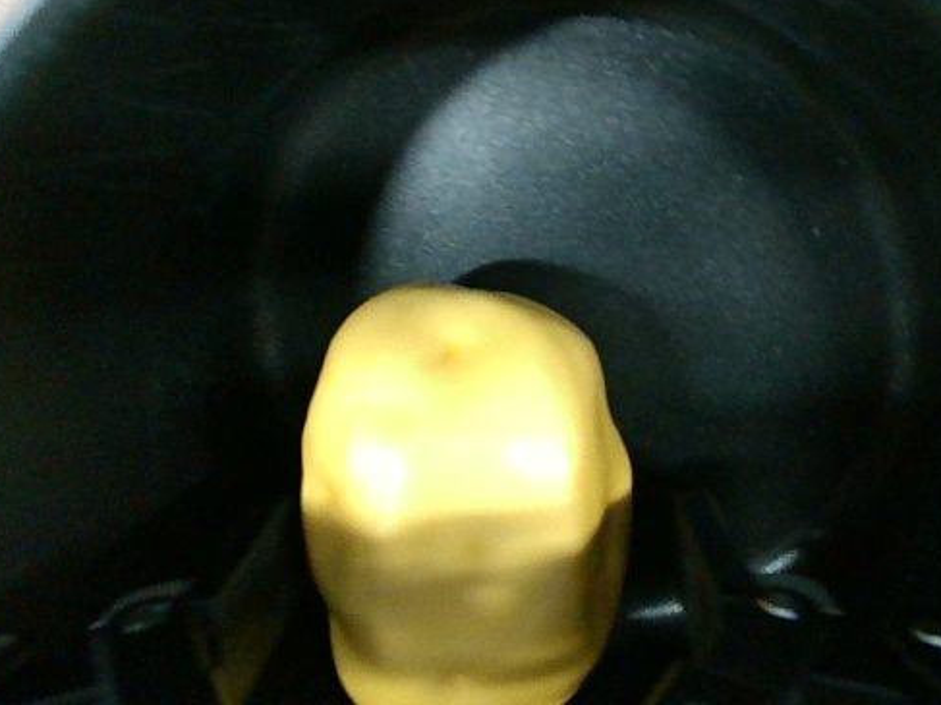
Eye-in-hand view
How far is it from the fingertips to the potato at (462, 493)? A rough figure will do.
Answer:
Approx. 4 centimeters
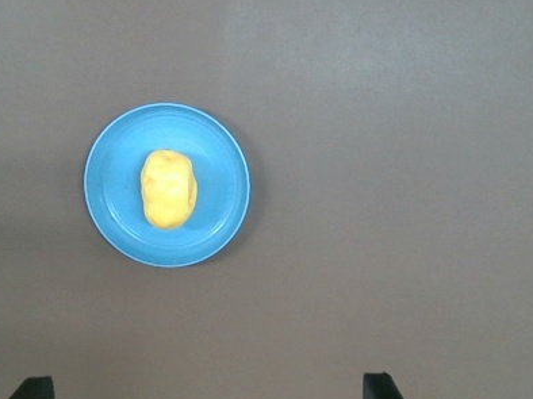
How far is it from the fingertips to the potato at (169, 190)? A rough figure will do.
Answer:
Approx. 44 centimeters
